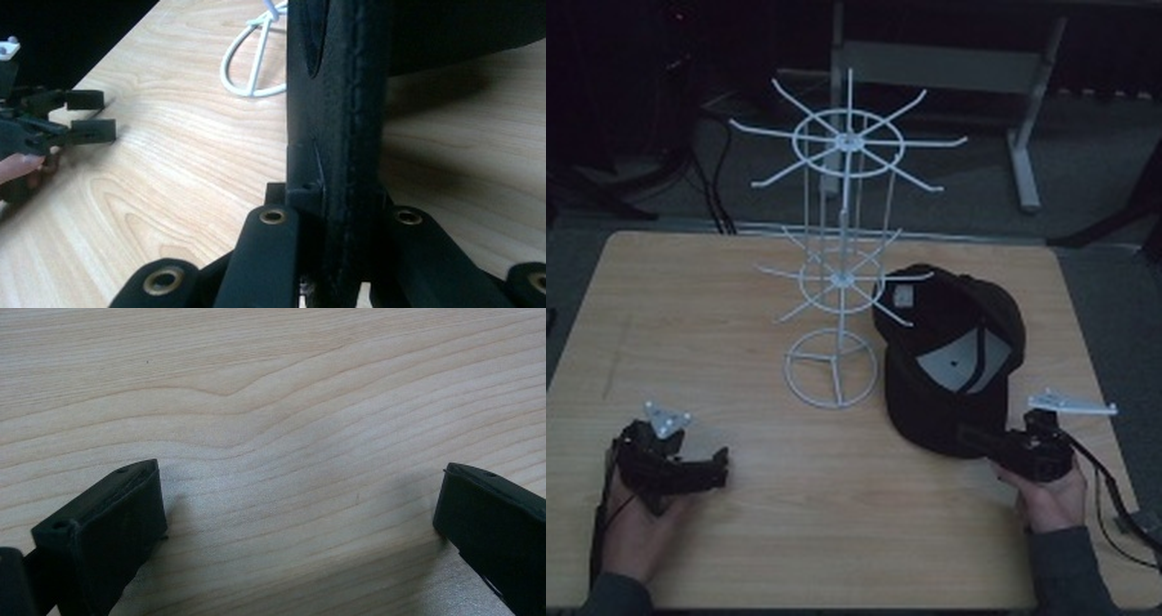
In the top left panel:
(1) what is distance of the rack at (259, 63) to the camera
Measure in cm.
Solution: 27.0 cm
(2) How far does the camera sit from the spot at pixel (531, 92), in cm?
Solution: 15.7 cm
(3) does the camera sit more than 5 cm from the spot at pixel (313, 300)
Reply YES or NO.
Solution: YES
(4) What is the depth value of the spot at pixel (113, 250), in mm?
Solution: 250 mm
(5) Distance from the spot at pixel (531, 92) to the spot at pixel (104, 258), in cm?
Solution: 29.0 cm
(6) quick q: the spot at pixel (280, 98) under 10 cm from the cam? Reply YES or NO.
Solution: NO
